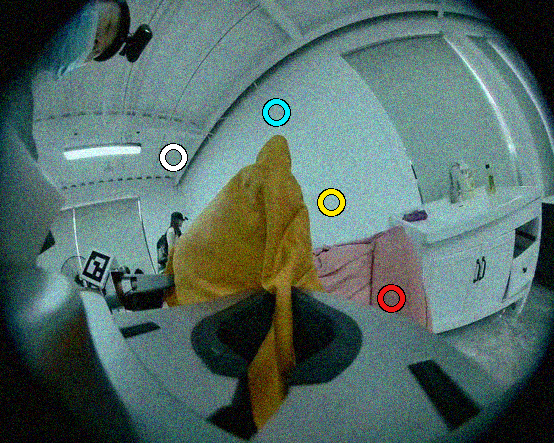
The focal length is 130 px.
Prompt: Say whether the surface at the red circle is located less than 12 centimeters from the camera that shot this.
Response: no

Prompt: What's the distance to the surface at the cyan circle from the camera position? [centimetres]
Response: 116.2 centimeters

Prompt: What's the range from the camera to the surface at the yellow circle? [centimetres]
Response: 102.7 centimeters

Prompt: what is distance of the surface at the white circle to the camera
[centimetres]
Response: 218.3 centimeters

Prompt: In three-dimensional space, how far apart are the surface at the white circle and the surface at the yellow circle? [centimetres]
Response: 320.4 centimeters

